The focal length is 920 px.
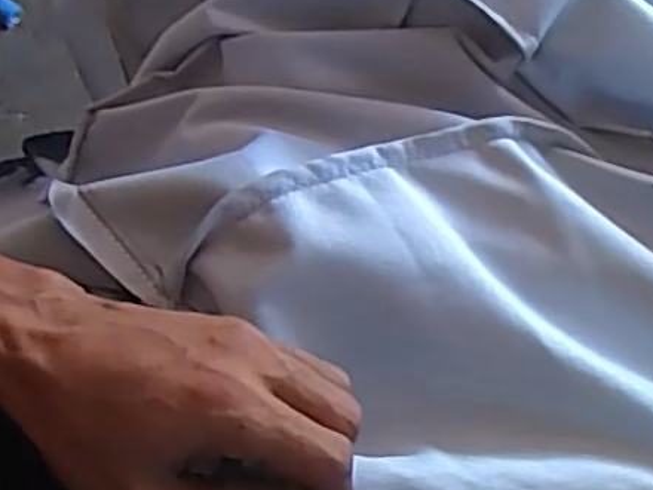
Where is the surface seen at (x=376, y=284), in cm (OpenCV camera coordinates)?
(2.3, 1.8, 42.4)

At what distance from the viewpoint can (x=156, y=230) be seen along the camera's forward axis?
1.503 ft

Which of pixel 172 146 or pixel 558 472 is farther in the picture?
pixel 172 146

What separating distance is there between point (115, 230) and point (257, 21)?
5.73 inches

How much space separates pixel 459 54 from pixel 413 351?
6.63 inches

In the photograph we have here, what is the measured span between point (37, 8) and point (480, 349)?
1148 millimetres

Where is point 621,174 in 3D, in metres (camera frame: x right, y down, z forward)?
(0.153, -0.037, 0.480)

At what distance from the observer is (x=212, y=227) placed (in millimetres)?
437

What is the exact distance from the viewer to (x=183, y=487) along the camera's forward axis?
1.095 ft

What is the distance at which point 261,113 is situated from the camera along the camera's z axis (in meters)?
0.50

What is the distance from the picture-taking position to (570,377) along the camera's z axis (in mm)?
424

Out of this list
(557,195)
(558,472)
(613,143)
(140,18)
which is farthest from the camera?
(140,18)

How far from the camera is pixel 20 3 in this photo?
1374 millimetres

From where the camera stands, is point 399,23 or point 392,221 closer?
point 392,221

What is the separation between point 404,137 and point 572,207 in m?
0.09

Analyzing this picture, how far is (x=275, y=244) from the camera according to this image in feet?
1.38

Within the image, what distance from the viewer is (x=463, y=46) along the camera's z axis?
19.49 inches

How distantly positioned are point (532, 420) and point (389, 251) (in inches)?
4.01

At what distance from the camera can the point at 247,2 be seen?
516 mm

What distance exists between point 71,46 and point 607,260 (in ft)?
3.56

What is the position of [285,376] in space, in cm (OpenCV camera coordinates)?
(-1.5, 4.9, 34.5)

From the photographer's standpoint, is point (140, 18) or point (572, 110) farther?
point (140, 18)

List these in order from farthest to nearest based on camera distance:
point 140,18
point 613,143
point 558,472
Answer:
point 140,18
point 613,143
point 558,472
